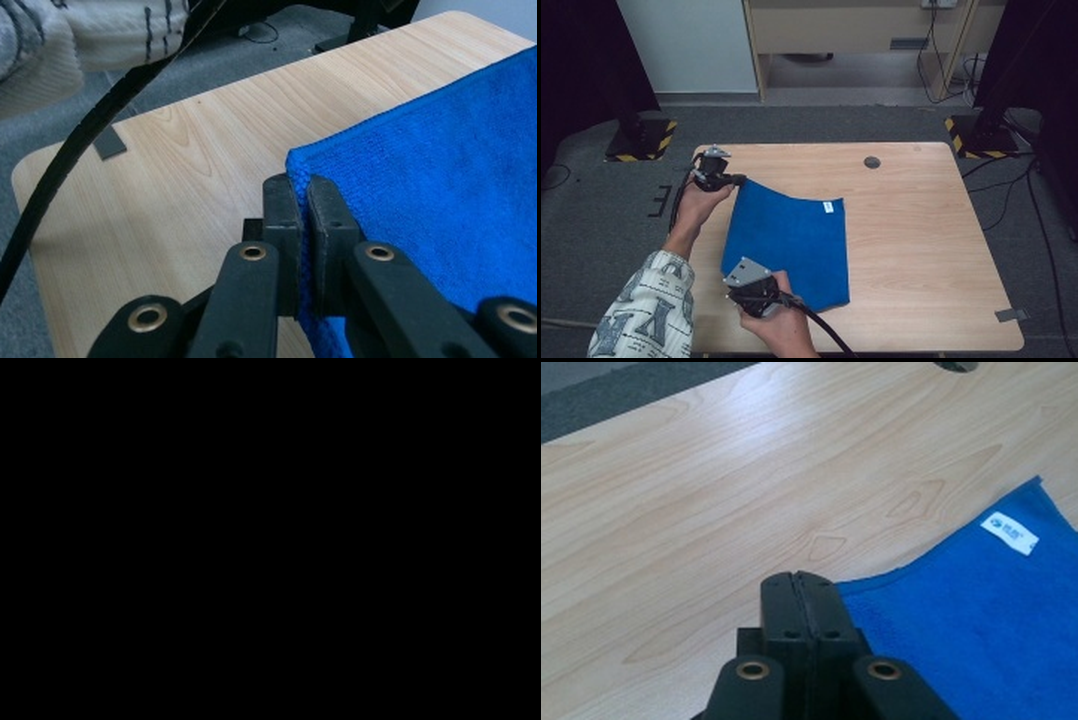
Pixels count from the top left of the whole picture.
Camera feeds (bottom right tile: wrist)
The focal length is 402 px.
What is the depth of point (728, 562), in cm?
25.0
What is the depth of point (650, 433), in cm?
30.2
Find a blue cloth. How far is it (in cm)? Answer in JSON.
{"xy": [1011, 631], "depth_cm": 23.6}
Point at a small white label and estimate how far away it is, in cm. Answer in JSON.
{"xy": [1011, 533], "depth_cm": 27.0}
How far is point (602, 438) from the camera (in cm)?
29.5
